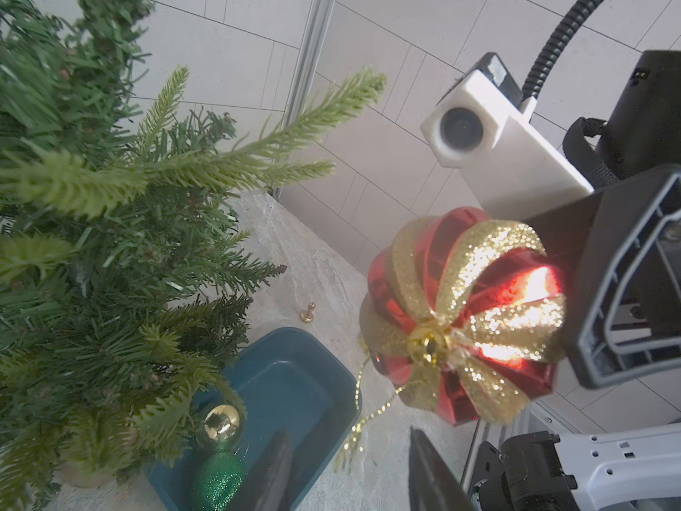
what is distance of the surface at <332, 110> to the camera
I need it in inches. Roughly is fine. 5 in.
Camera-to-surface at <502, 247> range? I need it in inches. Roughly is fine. 4 in.
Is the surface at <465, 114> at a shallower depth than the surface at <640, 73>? Yes.
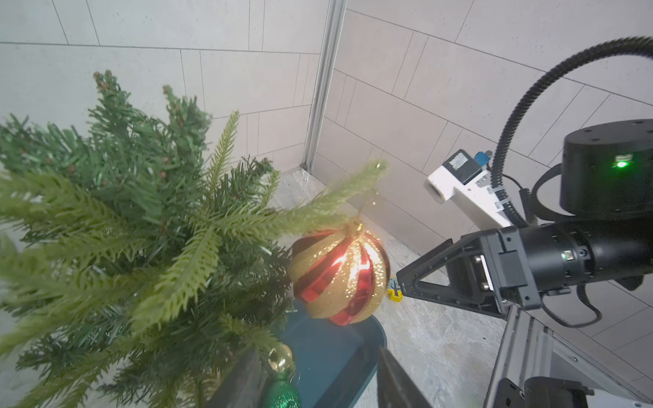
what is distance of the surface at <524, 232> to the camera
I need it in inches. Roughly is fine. 9 in.
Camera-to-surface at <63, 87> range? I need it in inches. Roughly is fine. 15 in.
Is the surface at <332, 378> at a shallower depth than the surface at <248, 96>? Yes.
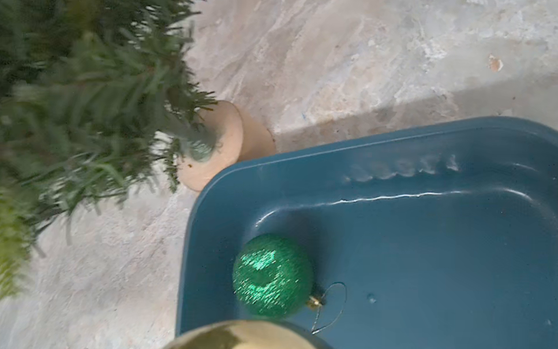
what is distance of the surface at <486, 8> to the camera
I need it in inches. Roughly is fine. 11 in.
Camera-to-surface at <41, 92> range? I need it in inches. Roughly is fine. 5 in.
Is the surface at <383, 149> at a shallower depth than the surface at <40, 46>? No.
